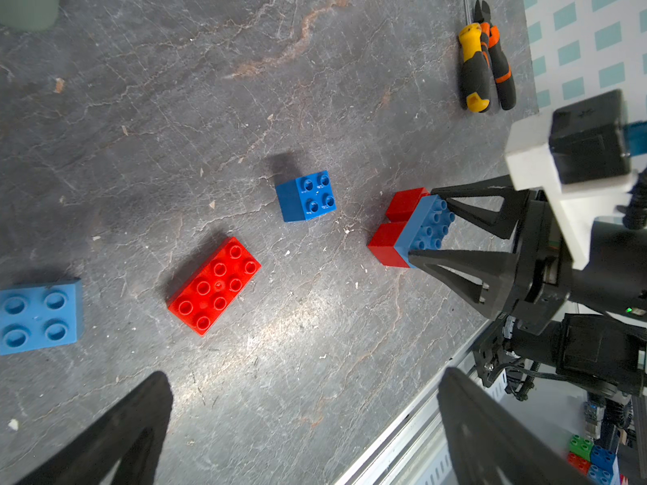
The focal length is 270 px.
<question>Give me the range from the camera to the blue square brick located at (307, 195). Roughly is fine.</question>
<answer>approx. 21 cm</answer>
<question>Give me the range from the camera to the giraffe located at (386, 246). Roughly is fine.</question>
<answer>approx. 28 cm</answer>
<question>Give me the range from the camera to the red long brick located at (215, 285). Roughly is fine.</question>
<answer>approx. 19 cm</answer>
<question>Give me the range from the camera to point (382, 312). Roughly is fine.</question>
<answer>approx. 32 cm</answer>
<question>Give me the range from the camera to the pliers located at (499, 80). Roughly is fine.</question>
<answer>approx. 45 cm</answer>
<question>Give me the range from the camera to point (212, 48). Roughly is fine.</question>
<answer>approx. 20 cm</answer>
